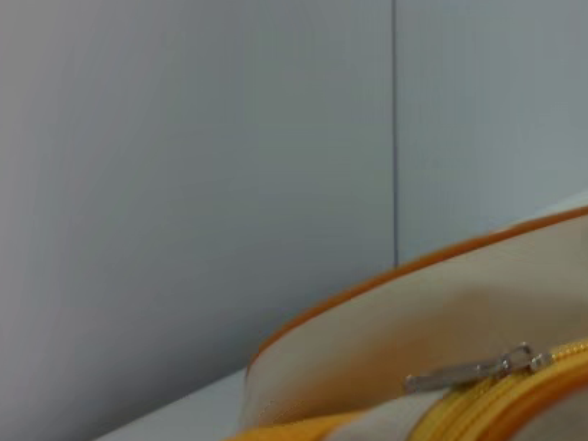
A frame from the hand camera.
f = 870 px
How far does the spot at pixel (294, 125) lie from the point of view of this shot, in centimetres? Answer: It's about 45.0 cm away.
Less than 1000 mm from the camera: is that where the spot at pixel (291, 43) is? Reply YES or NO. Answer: YES.
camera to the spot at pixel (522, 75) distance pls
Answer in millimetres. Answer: The spot at pixel (522, 75) sits about 578 mm away.
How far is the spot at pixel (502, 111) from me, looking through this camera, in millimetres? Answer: 573 mm, roughly.
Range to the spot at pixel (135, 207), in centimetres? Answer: Its depth is about 39.4 cm.
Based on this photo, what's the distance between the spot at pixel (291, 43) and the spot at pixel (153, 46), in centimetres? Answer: Just about 8.2 cm.
